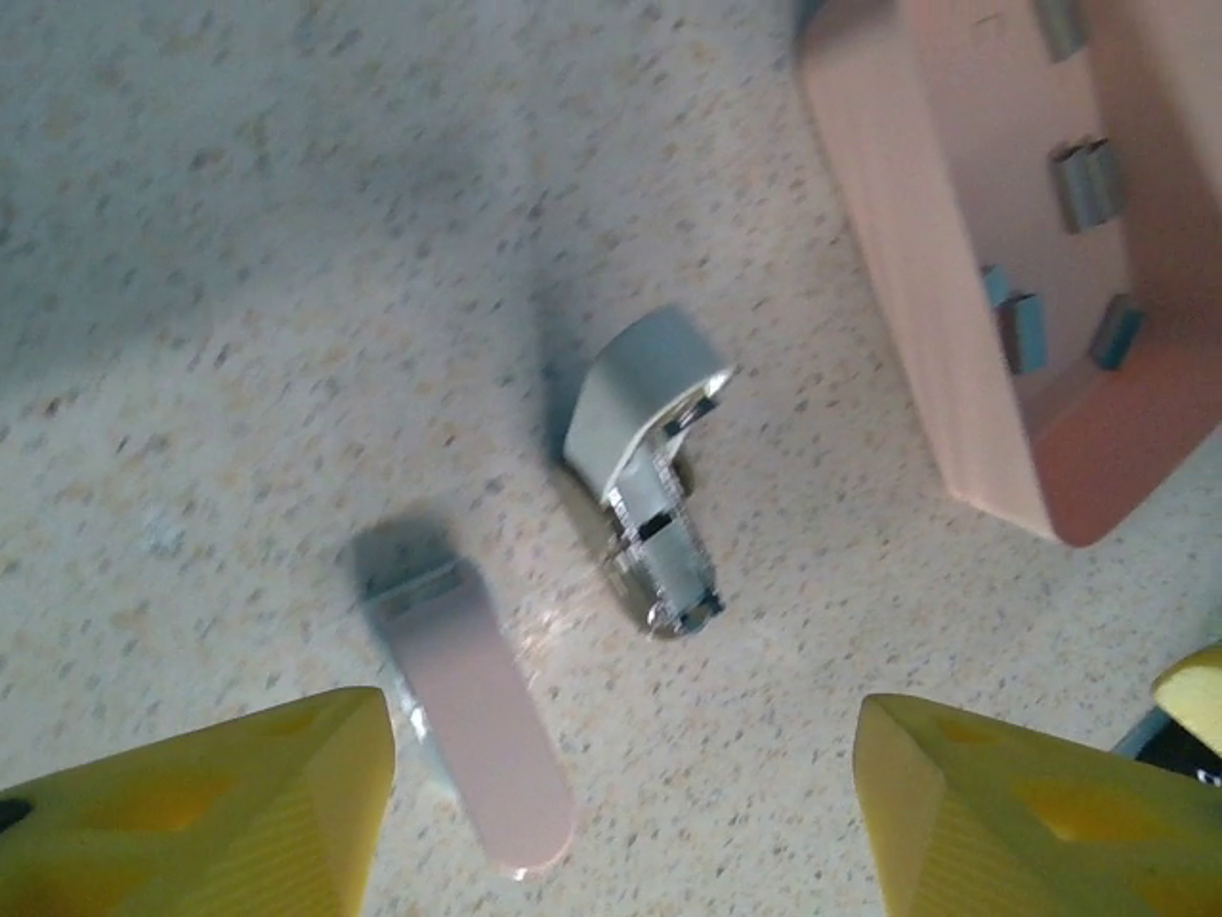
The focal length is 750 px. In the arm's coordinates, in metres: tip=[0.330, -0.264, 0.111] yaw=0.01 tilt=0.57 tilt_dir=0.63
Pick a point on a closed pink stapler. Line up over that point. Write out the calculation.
Closed pink stapler: pixel (478, 717)
Spot straight below the gripper: (449, 556)
Gap right in the picture ≈ 0.000 m
Gap up in the picture ≈ -0.029 m
Picture right, in the arm's axes = (cos(yaw), sin(yaw)) = (cos(0.01), sin(0.01)) = (1.000, 0.010)
Picture up, in the arm's axes = (-sin(yaw), cos(yaw)) = (-0.010, 1.000)
Move = gap right * picture right + gap up * picture up = 0.000 * (1.000, 0.010) + (-0.029) * (-0.010, 1.000) = (0.000, -0.029) m
Goal = tip + move = (0.330, -0.264) + (0.000, -0.029) = (0.330, -0.293) m
Length of the move = sqrt(0.000^2 + (-0.029)^2) = 0.029 m
Lined up to begin with (within 0.02 m)? 0.029 >= 0.02, so no
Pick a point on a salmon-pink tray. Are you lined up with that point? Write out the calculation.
Salmon-pink tray: pixel (917, 249)
Spot straight below the gripper: (449, 556)
Gap right in the picture ≈ 0.125 m
Gap up in the picture ≈ 0.073 m
Picture right, in the arm's axes = (cos(yaw), sin(yaw)) = (cos(0.01), sin(0.01)) = (1.000, 0.010)
Picture up, in the arm's axes = (-sin(yaw), cos(yaw)) = (-0.010, 1.000)
Move = gap right * picture right + gap up * picture up = 0.125 * (1.000, 0.010) + 0.073 * (-0.010, 1.000) = (0.124, 0.074) m
Goal = tip + move = (0.330, -0.264) + (0.124, 0.074) = (0.454, -0.190) m
Length of the move = sqrt(0.124^2 + 0.074^2) = 0.144 m
Lined up (within 0.02 m)? 0.144 >= 0.02, so no
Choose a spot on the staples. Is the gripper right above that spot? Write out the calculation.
Staples: pixel (1089, 182)
Spot straight below the gripper: (449, 556)
Gap right in the picture ≈ 0.226 m
Gap up in the picture ≈ 0.103 m
Picture right, in the arm's axes = (cos(yaw), sin(yaw)) = (cos(0.01), sin(0.01)) = (1.000, 0.010)
Picture up, in the arm's axes = (-sin(yaw), cos(yaw)) = (-0.010, 1.000)
Move = gap right * picture right + gap up * picture up = 0.226 * (1.000, 0.010) + 0.103 * (-0.010, 1.000) = (0.225, 0.105) m
Goal = tip + move = (0.330, -0.264) + (0.225, 0.105) = (0.555, -0.159) m
Length of the move = sqrt(0.225^2 + 0.105^2) = 0.248 m
Lined up (within 0.02 m)? 0.248 >= 0.02, so no
